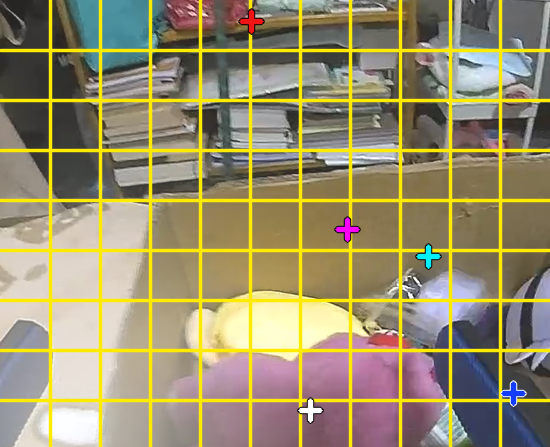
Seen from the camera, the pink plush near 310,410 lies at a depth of 15 cm.
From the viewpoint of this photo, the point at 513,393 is 8 cm away.
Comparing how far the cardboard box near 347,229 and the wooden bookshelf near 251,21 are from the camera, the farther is the wooden bookshelf.
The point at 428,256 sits 26 cm from the camera.
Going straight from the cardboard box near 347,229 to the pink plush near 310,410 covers 11 cm.
